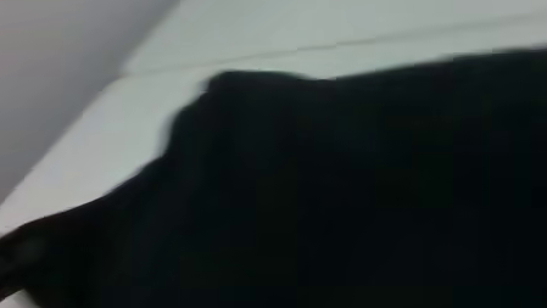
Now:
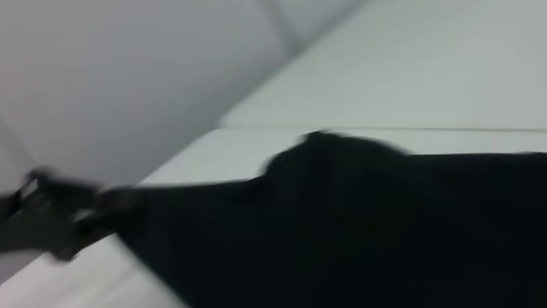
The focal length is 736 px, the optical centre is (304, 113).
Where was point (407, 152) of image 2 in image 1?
[320, 78]
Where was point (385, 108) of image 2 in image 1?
[293, 26]
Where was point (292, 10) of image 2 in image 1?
out of view
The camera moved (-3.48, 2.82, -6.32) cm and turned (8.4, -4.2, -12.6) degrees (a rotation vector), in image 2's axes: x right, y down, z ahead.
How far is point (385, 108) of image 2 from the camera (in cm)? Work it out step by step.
In image 1: (293, 26)
Lens distortion: small
Corrected for the turn = (293, 26) rotated by (-8.4, 4.2, 12.6) degrees = (354, 139)
Shift in x = 354 − 385 = -31 px
Pixels from centre = 354 − 304 = 50 px
Depth = (focal length × move right − pixels from centre × move ahead) ÷ shift = (736 × (-3.48) − 50 × (-6.32)) ÷ (-31) = (-2561.28 − (-316)) ÷ (-31) = -2245.28 ÷ (-31) = 72.4 cm
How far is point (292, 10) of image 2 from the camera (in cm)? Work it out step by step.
In image 1: out of view, so can't triangulate
Depth ≈ 106.2 cm
